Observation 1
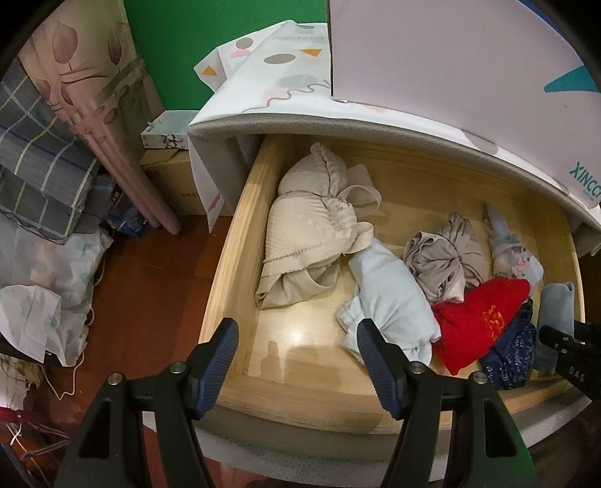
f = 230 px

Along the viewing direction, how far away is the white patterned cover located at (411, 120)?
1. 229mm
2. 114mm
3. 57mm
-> 2. 114mm
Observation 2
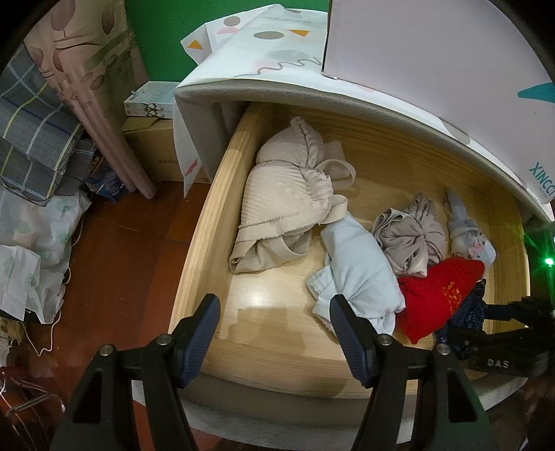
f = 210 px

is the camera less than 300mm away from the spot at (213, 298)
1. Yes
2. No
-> 1. Yes
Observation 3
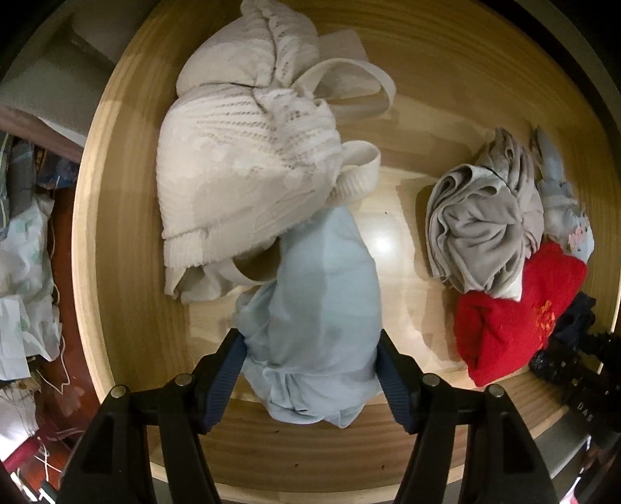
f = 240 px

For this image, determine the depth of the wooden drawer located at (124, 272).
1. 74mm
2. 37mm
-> 1. 74mm
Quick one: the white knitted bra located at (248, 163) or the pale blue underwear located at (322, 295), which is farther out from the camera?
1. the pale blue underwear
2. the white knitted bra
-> 1. the pale blue underwear
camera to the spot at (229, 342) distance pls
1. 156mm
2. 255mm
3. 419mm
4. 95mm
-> 4. 95mm
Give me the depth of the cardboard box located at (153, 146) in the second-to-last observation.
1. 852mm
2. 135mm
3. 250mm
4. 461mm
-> 4. 461mm
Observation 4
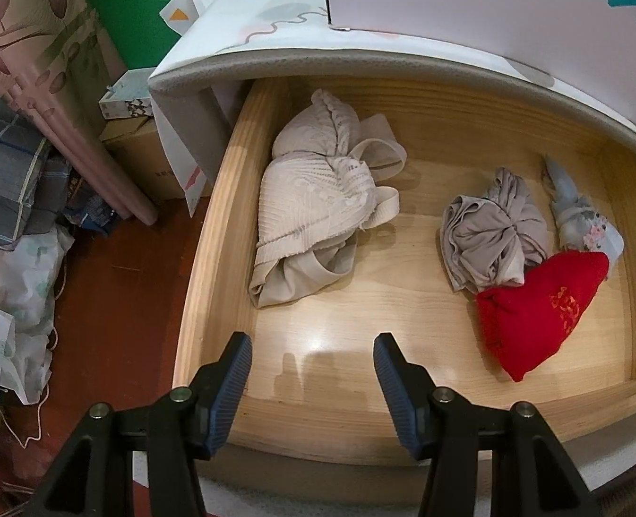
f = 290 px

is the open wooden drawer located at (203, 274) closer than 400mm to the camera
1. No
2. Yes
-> 2. Yes
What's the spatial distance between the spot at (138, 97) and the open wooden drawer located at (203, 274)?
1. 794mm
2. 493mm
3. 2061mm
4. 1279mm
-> 2. 493mm
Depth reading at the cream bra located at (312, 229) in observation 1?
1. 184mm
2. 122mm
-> 1. 184mm
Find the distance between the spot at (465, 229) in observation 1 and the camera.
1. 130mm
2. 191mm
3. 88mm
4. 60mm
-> 2. 191mm
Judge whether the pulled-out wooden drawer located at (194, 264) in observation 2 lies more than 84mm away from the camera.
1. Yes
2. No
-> 1. Yes
